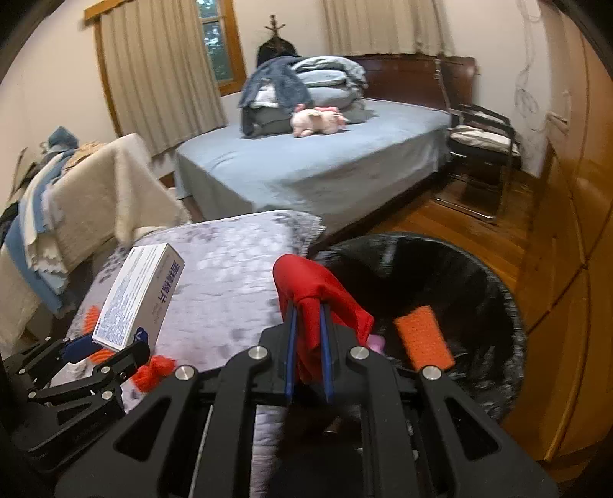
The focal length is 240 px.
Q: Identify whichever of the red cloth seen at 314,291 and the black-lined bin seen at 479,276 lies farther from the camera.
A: The farther one is the black-lined bin.
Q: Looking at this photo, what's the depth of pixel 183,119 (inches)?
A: Close to 78.4 in.
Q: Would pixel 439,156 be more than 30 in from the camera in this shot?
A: Yes.
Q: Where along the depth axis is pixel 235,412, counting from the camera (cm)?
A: 4.9 cm, roughly.
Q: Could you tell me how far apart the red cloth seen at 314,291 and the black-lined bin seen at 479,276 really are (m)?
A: The distance is about 0.349 m.
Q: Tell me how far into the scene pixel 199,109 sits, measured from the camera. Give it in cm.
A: It's about 202.1 cm away.
